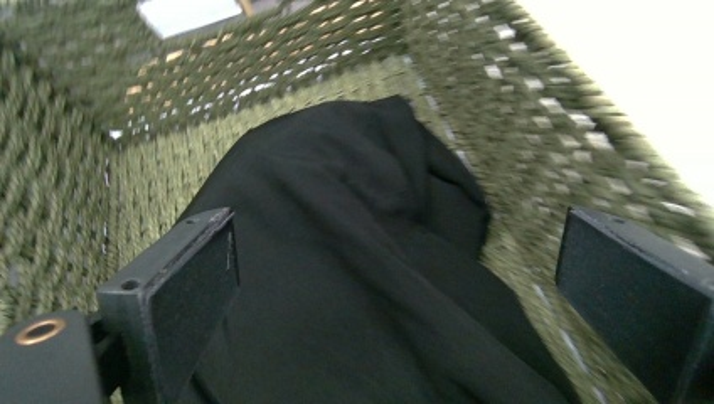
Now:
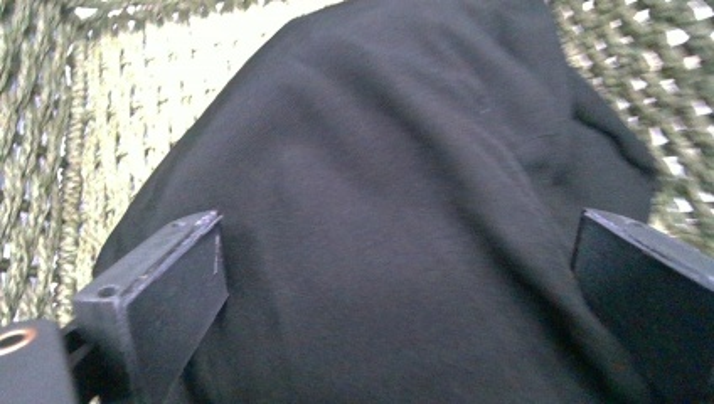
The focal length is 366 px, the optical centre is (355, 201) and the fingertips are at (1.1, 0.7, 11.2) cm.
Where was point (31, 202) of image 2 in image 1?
[87, 269]
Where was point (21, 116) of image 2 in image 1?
[79, 213]
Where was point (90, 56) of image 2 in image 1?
[120, 163]
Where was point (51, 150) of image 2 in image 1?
[98, 233]
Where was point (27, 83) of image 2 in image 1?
[83, 190]
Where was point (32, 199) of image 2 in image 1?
[89, 267]
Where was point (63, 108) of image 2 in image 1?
[104, 202]
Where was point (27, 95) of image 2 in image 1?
[83, 198]
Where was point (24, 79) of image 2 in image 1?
[81, 189]
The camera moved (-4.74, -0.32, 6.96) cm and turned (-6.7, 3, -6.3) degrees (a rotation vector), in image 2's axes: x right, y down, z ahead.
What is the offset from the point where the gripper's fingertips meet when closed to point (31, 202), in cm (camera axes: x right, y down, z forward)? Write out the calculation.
Same point in image 1: (87, 269)
Lens distortion: small
With the camera's turn undone = (87, 269) rotated by (6.7, -3, 6.3) degrees = (56, 196)
Shift in x = 56 - 31 = 25 px
Pixels from centre = 56 - 355 = -299 px
Depth = (focal length × move right - pixels from centre × move ahead) / shift = (366 × (-4.74) - (-299) × 6.96) / 25 = (-1734.84 - (-2081.04)) / 25 = 346.2 / 25 = 13.8 cm
Right of the camera ≈ -12.4 cm
Down from the camera ≈ 0.1 cm
From the fingertips = (right, down, depth) - fingertips = (-12.4, 0.1, 13.8) - (1.1, 0.7, 11.2) = (-13.5, -0.6, 2.6) cm
Between the fingers? no
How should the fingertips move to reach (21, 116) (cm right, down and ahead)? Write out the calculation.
Same point in image 1: (79, 213)
Lens distortion: small
With the camera's turn undone = (79, 213) rotated by (6.7, -3, 6.3) degrees = (48, 137)
Shift in x = 48 - 21 = 27 px
Pixels from centre = 48 - 355 = -307 px
Depth = (focal length × move right - pixels from centre × move ahead) / shift = (366 × (-4.74) - (-307) × 6.96) / 27 = (-1734.84 - (-2136.72)) / 27 = 401.88 / 27 = 14.9 cm
Right of the camera = (x - centre x) × depth / focal length = (21 - 355) × 14.9 / 366 = -13.6 cm
Down from the camera = (y - centre y) × depth / focal length = (116 - 201) × 14.9 / 366 = -3.5 cm
From the fingertips = (right, down, depth) - fingertips = (-13.6, -3.5, 14.9) - (1.1, 0.7, 11.2) = (-14.7, -4.2, 3.7) cm
Between the fingers? no
